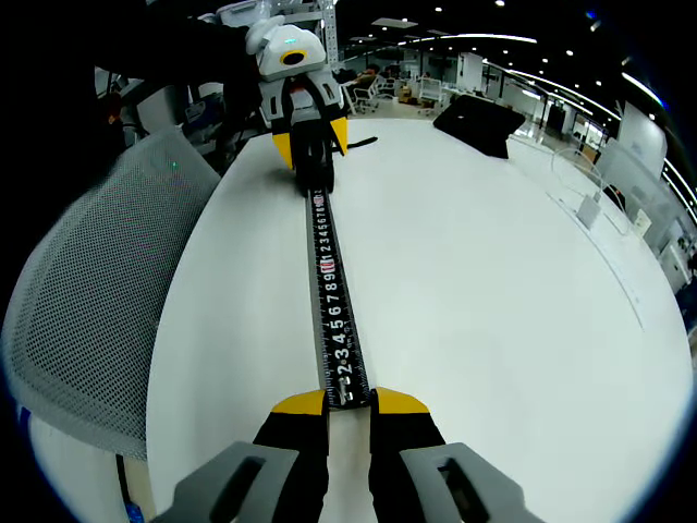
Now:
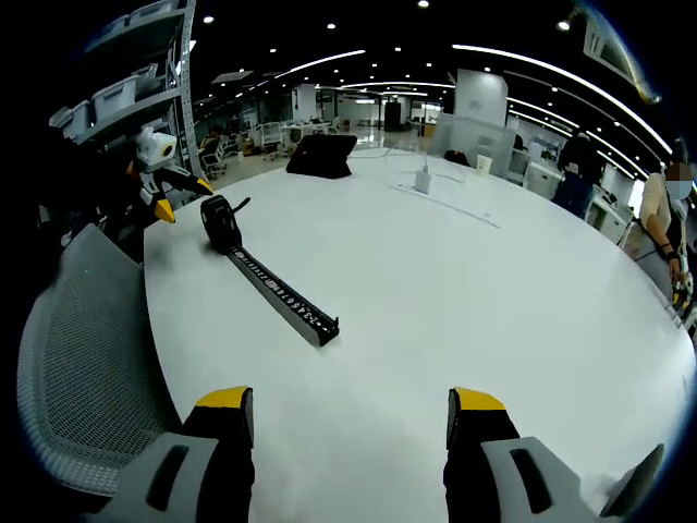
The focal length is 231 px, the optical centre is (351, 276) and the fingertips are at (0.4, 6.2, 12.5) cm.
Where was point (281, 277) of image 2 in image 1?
[345, 257]
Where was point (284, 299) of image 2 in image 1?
[327, 292]
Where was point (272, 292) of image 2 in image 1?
[318, 276]
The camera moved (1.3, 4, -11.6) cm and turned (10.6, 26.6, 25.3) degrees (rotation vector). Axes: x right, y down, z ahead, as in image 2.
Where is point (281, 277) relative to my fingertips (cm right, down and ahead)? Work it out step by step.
Match in image 1: (345, 257)
Lens distortion: small
With the camera's turn undone = (345, 257) rotated by (-10.6, -26.6, -25.3) degrees = (232, 331)
Disparity in y = 331 - 277 = 54 px
Pixels from centre = 331 - 276 = 55 px
Depth = (focal length * move down - pixels from centre * move ahead) / disparity = (231 * 4 - 55 * (-11.6)) / 54 = (924 - (-638)) / 54 = 1562 / 54 = 28.9 cm
Right of the camera ≈ -9.0 cm
Down from the camera ≈ 0.1 cm
Offset = (right, down, depth) - fingertips = (-9.0, 0.1, 28.9) - (0.4, 6.2, 12.5) = (-9.4, -6.1, 16.4) cm
Would the fingertips close on that exact spot? no
